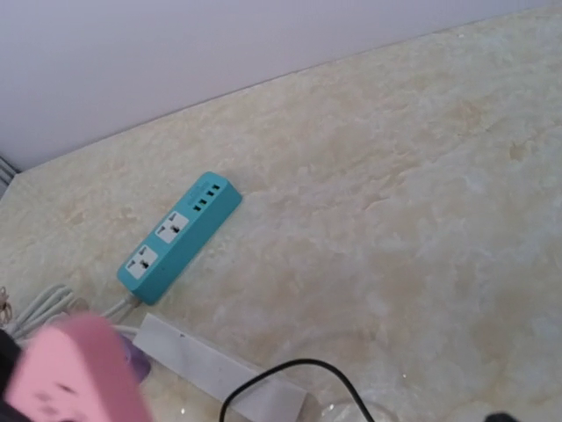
[request] To be at the blue power strip, must the pale pink plug go farther from the camera or closer to it?
[reply] farther
[request] Does the blue power strip span less than 3 cm in width? Answer yes or no.
[reply] no
